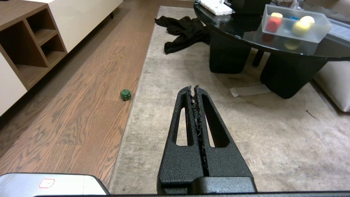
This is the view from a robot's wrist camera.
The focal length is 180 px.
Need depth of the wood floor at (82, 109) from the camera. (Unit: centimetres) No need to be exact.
95 centimetres
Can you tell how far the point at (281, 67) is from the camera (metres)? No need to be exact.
1.01 metres
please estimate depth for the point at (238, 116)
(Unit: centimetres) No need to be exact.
97 centimetres
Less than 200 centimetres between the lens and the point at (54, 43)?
yes
